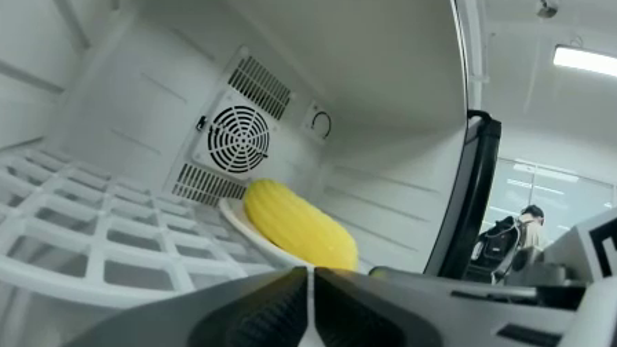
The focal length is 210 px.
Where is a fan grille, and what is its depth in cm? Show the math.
Location: (238, 138)
Endpoints: (238, 106), (238, 172)
Span in the image = 172 - 106 = 66 px
Physical span ~ 8.0 cm
Distance = focal length * physical span / span in the image = 210 * 8.0 / 66 = 25.5 cm
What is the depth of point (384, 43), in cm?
19.0
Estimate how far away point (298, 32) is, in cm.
21.6
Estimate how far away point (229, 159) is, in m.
0.23
